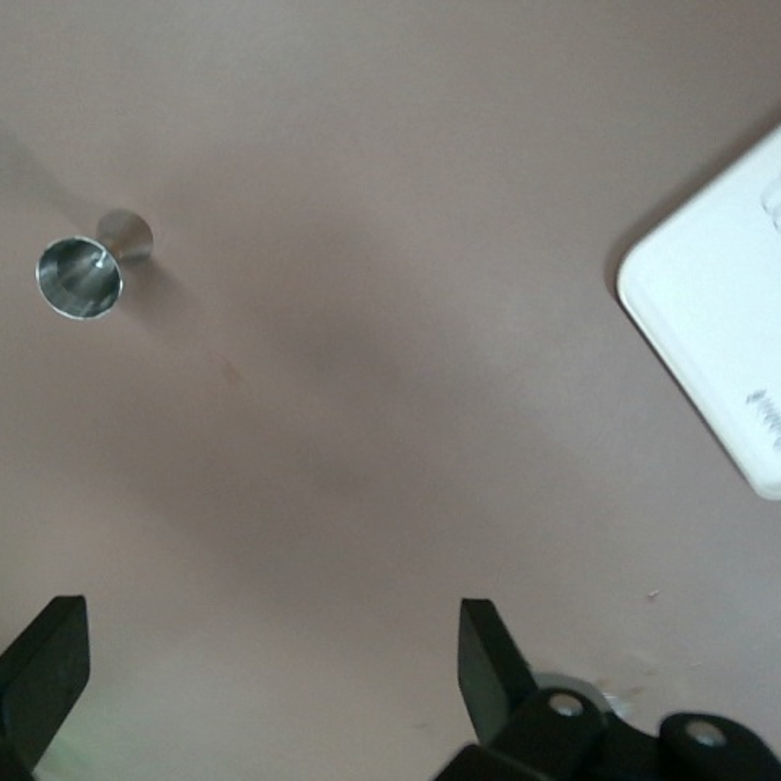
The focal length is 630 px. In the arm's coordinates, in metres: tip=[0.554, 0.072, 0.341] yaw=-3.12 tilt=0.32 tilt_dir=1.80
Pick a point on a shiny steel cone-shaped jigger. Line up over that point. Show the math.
Shiny steel cone-shaped jigger: at (77, 269)
Spot straight below the gripper: (266, 303)
Offset right in the image: about -0.111 m
Offset up in the image: about 0.048 m
Image right, in the arm's axes = (cos(yaw), sin(yaw)) = (cos(-3.12), sin(-3.12)) = (-1.000, -0.022)
Image up, in the arm's axes = (-sin(yaw), cos(yaw)) = (0.022, -1.000)
Move = offset right * image right + offset up * image up = -0.111 * (-1.000, -0.022) + 0.048 * (0.022, -1.000) = (0.112, -0.046) m
New position = tip + move = (0.554, 0.072) + (0.112, -0.046) = (0.666, 0.026) m
Length of the move = sqrt(0.112^2 + (-0.046)^2) = 0.121 m
Lined up before moving (within 0.02 m)? 0.121 >= 0.02, so no
